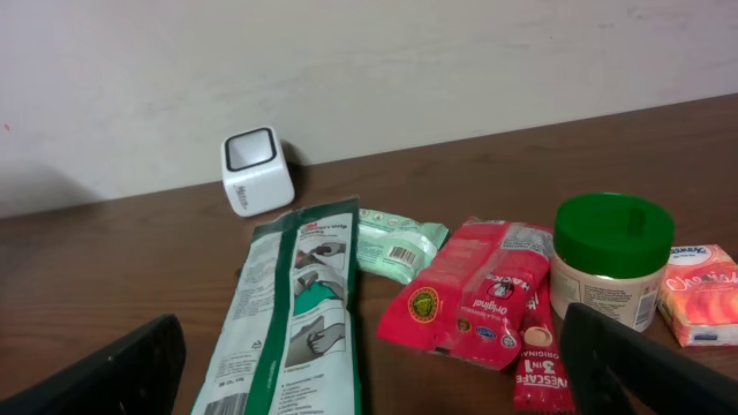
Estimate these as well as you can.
**Can you estimate how far the surface at column 280, row 63 is from the surface at column 371, row 97, in cm? Roughly is fine. Reply in plain English.**
I'd say 14cm.

**Please compute the straight-line distance between the surface at column 30, row 21 and the surface at column 683, row 37. Give it in cm. Roughly is fine. Reply in plain English.**
Somewhere around 92cm.

**Determine whether the surface at column 683, row 37 is positioned at a distance of less than 21cm from the camera. True or false?**
false

**From where the camera stands, is the surface at column 143, row 277 or the surface at column 24, row 34 closer? Reply in plain English.**
The surface at column 143, row 277, by the look of it.

**Where along the depth axis is the surface at column 280, row 63, counting from the camera, in cm? Roughly is fine. Reply in plain English.**
55cm or so.

**From this vantage point, how far off is the surface at column 371, row 97, in cm? Roughly is fine. Reply in plain English.**
It's roughly 57cm from the lens.

**From the camera, how far is the surface at column 30, row 21, in cm? Roughly is fine. Reply in plain English.**
It's 54cm away.

